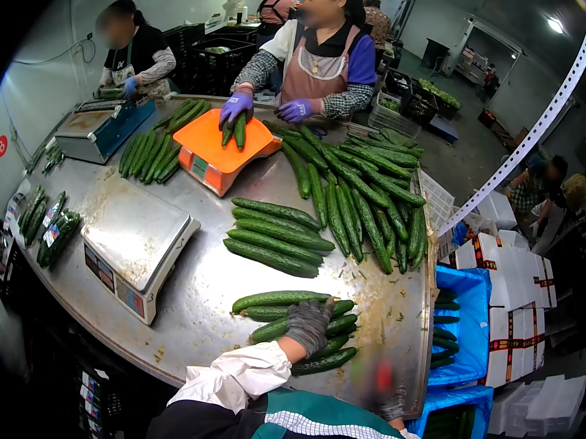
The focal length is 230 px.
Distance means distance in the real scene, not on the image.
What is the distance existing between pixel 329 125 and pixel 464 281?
0.887 metres

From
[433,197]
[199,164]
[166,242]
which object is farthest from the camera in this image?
[433,197]

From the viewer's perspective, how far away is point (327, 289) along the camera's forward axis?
0.561 metres

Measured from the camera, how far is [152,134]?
783 mm

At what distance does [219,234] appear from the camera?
0.615 meters

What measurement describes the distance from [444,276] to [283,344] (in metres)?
0.664

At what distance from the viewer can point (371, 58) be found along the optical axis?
654 millimetres

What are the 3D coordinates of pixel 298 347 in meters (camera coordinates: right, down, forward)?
(0.005, 0.236, 0.366)

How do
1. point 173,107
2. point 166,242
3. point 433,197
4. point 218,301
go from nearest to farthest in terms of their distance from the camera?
point 166,242, point 218,301, point 173,107, point 433,197

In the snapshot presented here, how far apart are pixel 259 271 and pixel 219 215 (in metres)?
0.210

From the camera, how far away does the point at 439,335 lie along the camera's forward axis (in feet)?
2.348

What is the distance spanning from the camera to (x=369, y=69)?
0.684 metres

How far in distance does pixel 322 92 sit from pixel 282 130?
8.80 inches

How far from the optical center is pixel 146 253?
446mm

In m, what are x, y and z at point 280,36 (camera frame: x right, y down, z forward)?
(-0.072, -0.724, 0.675)

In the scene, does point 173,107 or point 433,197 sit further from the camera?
point 433,197

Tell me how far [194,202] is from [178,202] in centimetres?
6.0

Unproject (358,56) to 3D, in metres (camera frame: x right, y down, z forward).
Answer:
(0.224, -0.611, 0.647)

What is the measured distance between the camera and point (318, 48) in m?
0.667

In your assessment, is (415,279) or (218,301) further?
(415,279)

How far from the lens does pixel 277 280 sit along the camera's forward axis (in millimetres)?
565

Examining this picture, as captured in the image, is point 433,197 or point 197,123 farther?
point 433,197

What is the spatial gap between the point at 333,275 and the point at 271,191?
12.53 inches
